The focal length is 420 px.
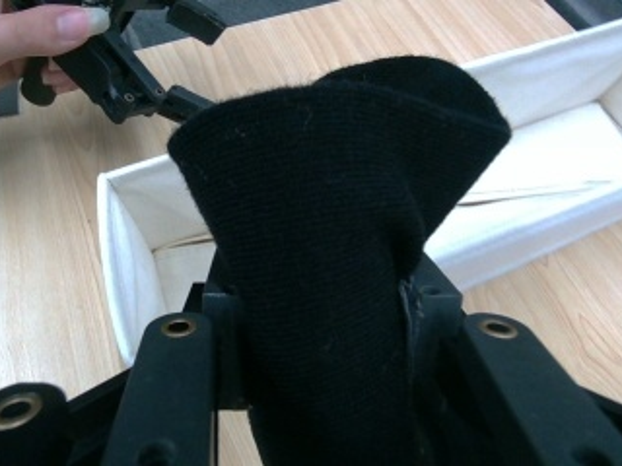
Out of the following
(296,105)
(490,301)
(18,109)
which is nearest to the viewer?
(296,105)

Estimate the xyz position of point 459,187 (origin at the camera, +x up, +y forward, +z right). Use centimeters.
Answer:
(0.9, 8.4, 2.8)

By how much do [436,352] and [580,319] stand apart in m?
0.272

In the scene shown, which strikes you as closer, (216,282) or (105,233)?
(216,282)

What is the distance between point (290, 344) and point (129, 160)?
0.300m

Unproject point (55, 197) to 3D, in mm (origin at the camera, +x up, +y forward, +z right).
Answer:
(27, 305, -194)

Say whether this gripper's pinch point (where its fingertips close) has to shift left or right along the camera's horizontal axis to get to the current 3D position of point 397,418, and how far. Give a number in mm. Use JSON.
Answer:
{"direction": "right", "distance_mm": 17}

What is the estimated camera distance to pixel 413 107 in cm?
7.0

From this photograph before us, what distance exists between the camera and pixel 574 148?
35.5cm

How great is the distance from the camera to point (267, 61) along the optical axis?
38.9 cm

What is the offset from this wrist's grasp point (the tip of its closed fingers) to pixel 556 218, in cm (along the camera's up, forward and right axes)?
(1.4, 10.4, 12.1)

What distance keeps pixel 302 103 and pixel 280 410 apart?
0.055 metres

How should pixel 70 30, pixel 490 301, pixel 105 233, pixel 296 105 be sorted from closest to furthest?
pixel 296 105
pixel 105 233
pixel 70 30
pixel 490 301

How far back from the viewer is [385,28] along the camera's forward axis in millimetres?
422

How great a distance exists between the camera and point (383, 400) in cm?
7.7

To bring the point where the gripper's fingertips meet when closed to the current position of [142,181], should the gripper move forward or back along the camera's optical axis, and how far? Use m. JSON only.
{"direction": "forward", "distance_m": 0.099}

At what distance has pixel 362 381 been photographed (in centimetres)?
7.5

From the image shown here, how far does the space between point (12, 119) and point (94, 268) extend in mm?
165

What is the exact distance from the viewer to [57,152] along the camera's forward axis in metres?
0.322

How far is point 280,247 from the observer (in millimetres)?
68

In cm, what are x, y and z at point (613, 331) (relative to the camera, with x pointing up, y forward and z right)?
(-6.5, 29.8, 20.0)

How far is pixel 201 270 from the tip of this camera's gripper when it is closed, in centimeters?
18.3

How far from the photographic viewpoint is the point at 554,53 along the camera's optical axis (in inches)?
10.96

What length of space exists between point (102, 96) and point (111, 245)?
4.15 inches

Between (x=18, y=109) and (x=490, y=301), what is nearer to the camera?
(x=490, y=301)

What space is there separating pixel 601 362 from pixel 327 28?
1.165 feet

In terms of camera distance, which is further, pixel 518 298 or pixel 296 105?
pixel 518 298
